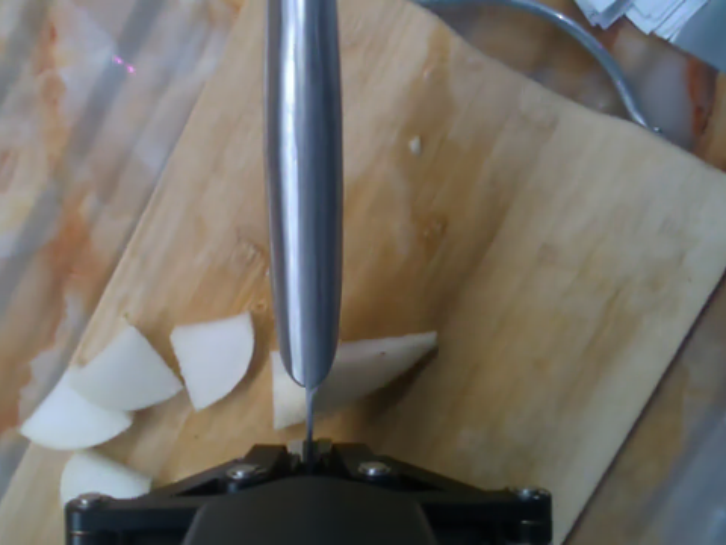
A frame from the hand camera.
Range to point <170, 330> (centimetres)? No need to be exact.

29 centimetres, roughly.

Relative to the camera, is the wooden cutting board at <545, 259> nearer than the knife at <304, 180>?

No

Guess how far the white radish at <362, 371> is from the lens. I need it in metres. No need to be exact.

I'd say 0.29 metres.

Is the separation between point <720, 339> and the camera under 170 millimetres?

No

